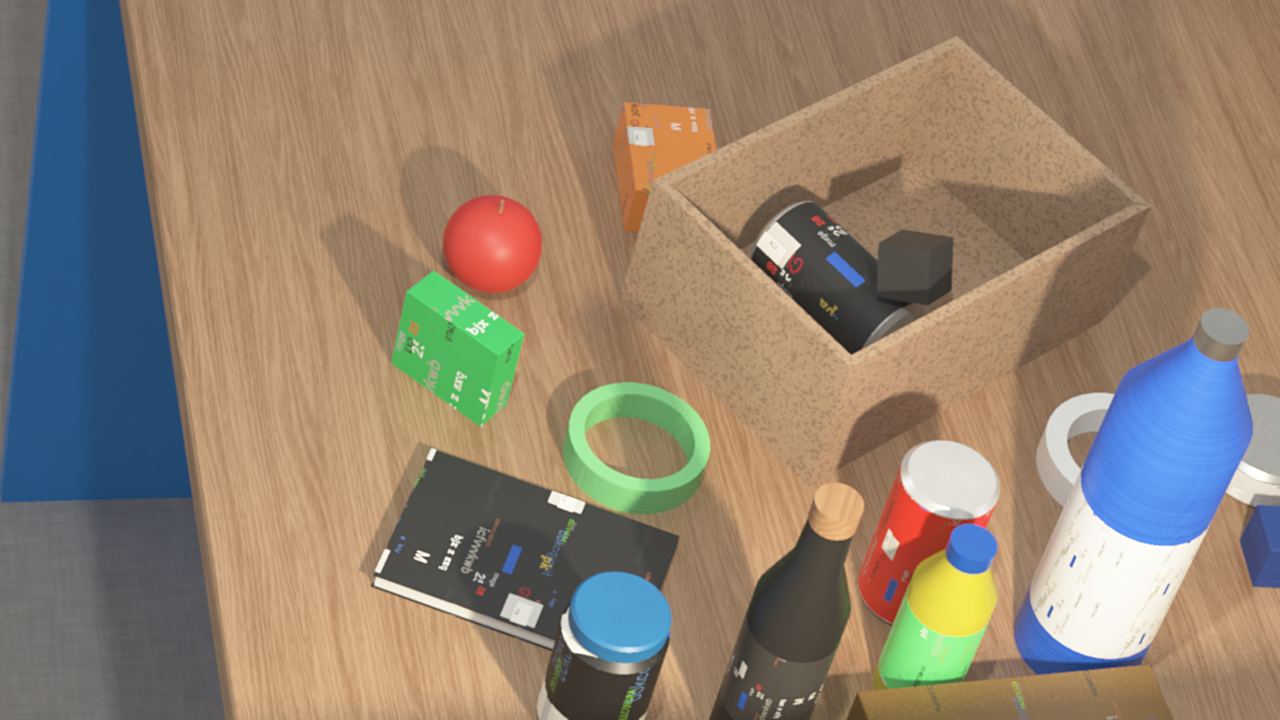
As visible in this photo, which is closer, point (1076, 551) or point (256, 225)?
point (1076, 551)

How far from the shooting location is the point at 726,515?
232.0cm

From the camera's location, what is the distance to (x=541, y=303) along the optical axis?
242.0 cm

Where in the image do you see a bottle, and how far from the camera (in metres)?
(942, 614), 2.159 metres

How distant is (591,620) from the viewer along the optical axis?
2.090 m

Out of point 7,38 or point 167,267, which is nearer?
point 167,267

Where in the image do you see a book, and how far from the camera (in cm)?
(508,549), 224.6 cm

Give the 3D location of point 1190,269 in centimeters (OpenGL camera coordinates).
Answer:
(41.0, 6.7, -257.7)

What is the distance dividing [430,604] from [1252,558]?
1.890 ft

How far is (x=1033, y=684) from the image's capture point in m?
2.198

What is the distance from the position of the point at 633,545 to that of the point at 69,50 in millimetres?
939

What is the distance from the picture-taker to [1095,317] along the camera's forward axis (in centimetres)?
250.6

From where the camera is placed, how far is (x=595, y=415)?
92.25 inches

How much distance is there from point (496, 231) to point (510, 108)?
0.202 m

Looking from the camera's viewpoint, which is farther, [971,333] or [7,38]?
[7,38]

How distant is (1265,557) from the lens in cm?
235.0

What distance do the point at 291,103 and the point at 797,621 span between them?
652mm

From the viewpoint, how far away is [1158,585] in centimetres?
219.7

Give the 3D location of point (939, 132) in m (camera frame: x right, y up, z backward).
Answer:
(0.222, 0.168, -2.561)
